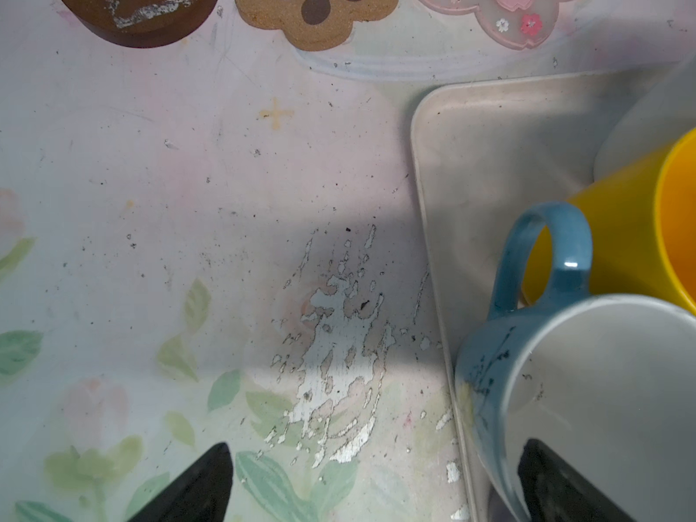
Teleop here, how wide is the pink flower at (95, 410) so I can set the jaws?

Roughly 1.4 inches.

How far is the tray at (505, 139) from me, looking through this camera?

8.4 inches from the camera.

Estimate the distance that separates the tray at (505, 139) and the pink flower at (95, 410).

Somewhere around 12.5 inches.

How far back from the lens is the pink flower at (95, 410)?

Close to 7.0 inches.

